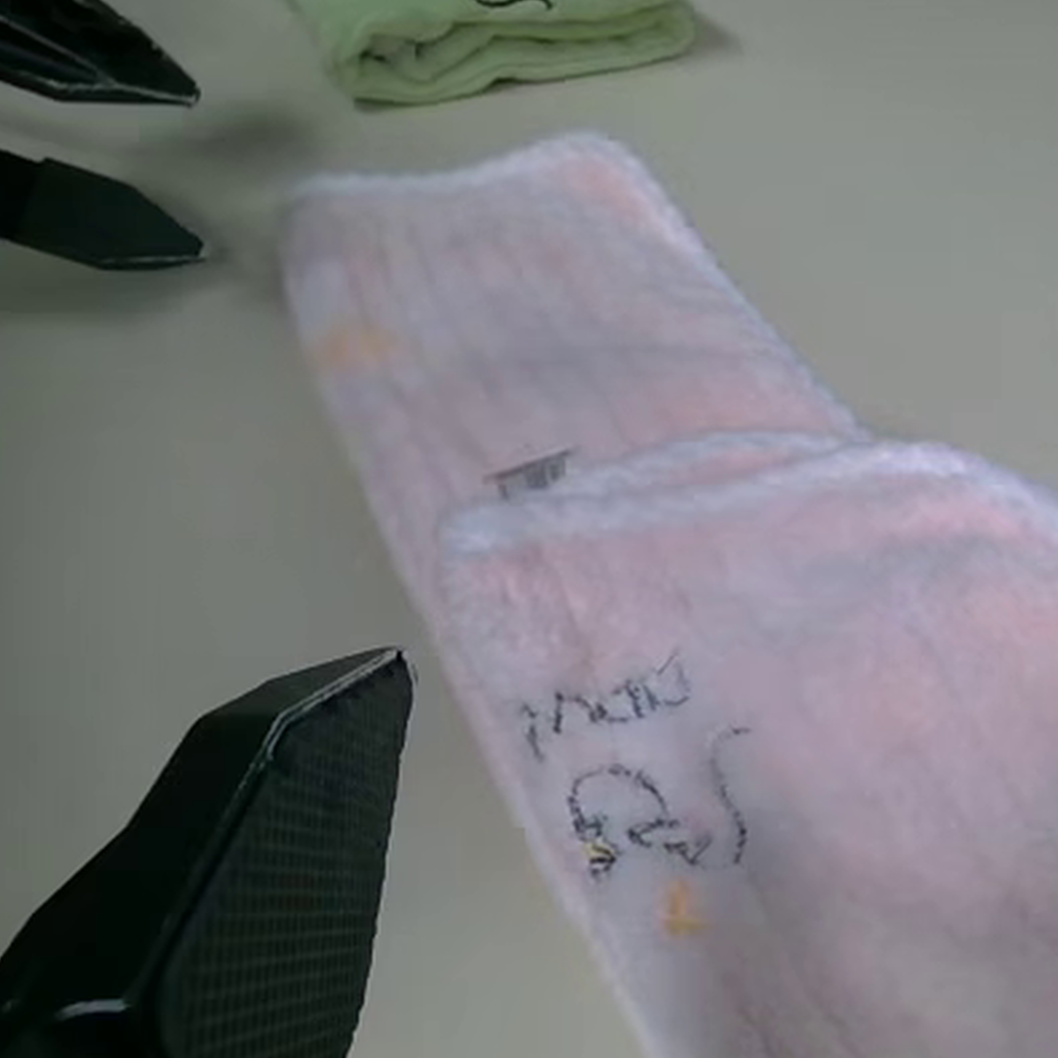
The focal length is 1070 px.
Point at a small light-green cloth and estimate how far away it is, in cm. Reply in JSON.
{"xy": [403, 36], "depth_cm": 38.6}
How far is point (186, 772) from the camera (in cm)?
7.1
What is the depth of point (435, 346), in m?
0.31
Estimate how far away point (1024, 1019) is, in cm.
18.9
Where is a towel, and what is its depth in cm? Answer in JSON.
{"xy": [807, 695], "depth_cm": 23.1}
